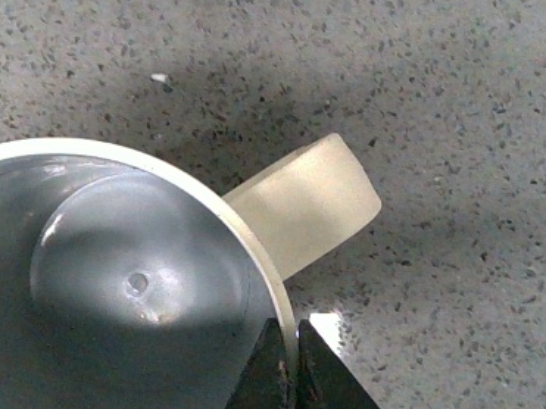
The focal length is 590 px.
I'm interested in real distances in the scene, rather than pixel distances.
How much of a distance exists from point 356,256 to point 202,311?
0.175 feet

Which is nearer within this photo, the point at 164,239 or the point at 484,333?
the point at 164,239

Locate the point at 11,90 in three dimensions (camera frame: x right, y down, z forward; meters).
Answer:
(-0.085, -0.037, 0.183)

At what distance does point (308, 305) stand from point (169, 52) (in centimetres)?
9.4

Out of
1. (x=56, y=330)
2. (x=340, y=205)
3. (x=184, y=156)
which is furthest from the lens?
(x=184, y=156)

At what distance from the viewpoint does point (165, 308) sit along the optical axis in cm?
17.8

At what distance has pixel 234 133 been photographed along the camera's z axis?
0.621ft

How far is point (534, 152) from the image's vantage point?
7.76 inches

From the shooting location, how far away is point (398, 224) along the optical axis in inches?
7.64

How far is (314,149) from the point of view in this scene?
0.135m

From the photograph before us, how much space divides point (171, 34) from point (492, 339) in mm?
144

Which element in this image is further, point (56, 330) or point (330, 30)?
point (330, 30)

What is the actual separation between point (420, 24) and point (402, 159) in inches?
1.73

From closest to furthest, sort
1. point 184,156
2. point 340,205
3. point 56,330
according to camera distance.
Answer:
point 340,205 < point 56,330 < point 184,156

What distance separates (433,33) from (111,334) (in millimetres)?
140

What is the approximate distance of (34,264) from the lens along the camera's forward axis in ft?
0.545

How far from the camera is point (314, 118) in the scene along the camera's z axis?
0.191 metres

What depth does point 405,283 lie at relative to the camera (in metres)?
0.195

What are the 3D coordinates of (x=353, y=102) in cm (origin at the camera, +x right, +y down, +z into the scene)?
(2.6, -3.3, 19.2)

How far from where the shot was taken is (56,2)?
0.603ft

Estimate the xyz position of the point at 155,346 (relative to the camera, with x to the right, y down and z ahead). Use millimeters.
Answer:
(-36, 43, 177)

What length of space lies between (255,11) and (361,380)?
0.125 m

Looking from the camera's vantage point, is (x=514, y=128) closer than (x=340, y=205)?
No
